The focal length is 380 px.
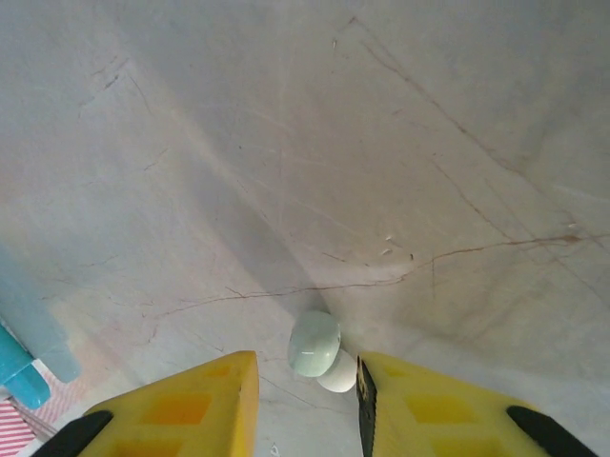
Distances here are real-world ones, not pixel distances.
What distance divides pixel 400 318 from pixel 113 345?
0.19 m

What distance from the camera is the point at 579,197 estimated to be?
2.59 inches

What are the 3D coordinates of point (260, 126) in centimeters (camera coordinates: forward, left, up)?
(9.4, 1.0, 2.6)

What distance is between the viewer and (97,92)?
12.0cm

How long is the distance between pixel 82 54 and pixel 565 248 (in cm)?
13.9

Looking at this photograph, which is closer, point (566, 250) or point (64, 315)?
point (566, 250)

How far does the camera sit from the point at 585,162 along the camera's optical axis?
0.06 metres

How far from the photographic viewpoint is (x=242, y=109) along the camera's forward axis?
9.4 centimetres

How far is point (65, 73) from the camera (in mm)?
124

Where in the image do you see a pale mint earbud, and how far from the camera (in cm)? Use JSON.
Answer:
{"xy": [315, 344], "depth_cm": 10.2}

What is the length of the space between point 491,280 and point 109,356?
9.17 inches

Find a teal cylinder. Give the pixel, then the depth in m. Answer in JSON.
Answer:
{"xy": [19, 376], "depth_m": 0.326}

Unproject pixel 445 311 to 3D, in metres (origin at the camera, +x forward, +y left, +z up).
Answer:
(0.091, -0.035, -0.020)

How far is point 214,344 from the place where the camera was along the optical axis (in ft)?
0.51

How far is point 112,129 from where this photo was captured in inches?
4.91

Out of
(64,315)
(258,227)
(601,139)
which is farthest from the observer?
(64,315)

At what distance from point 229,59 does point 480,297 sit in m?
0.08

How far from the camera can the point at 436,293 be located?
0.09m

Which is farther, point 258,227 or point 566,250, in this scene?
point 258,227
